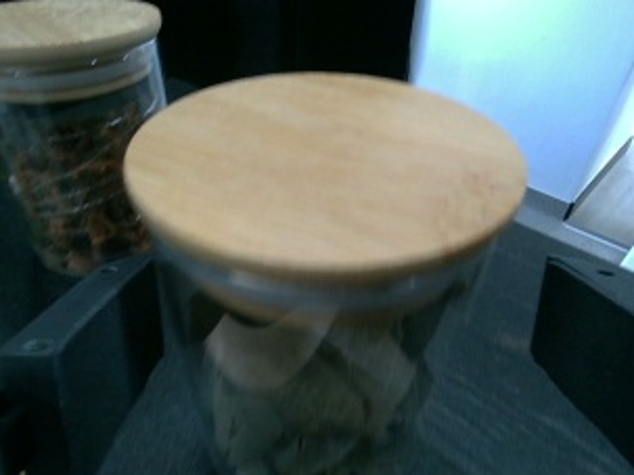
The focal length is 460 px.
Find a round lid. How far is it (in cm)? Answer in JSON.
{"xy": [319, 178], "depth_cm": 7.0}
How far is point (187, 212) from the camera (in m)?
0.064
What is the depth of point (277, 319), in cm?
6.9
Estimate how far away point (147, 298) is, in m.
0.090
